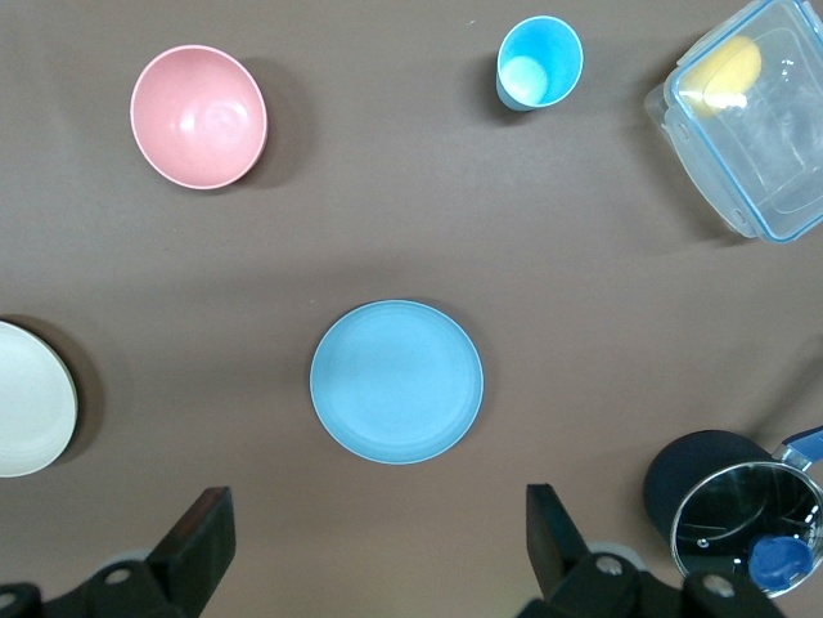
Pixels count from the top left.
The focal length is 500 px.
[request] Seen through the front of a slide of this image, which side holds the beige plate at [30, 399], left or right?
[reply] Left.
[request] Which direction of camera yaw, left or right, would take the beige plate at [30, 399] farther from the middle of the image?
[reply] Right.
